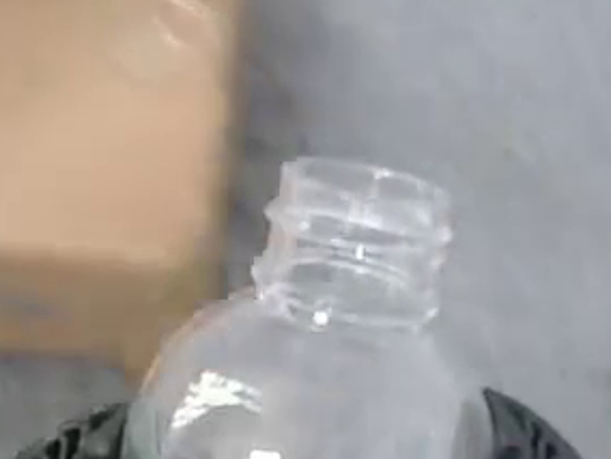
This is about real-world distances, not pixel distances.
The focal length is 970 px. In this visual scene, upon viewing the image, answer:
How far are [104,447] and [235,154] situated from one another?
0.179 m

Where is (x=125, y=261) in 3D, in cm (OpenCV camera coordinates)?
(-3.9, 0.7, 21.1)

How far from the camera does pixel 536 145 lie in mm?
291

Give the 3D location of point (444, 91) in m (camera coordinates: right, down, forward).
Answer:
(0.043, -0.042, 0.303)

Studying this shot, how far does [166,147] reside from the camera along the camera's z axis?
0.969ft

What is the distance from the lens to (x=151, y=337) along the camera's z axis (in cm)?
23.8

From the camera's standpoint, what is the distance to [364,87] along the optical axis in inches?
12.01

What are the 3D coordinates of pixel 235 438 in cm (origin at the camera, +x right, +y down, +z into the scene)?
(-0.8, 2.5, 11.5)

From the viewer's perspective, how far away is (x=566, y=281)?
0.264 meters

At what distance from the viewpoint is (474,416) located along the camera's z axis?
4.93 inches

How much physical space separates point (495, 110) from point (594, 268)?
0.060m

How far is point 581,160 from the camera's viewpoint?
0.287m

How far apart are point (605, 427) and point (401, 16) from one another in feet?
0.491

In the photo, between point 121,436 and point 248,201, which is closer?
point 121,436

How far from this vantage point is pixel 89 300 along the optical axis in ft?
0.743

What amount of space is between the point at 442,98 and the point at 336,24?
4.5 cm

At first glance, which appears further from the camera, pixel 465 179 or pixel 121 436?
pixel 465 179

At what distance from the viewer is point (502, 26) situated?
0.318 metres

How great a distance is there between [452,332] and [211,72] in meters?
0.117

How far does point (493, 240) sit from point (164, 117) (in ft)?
0.352
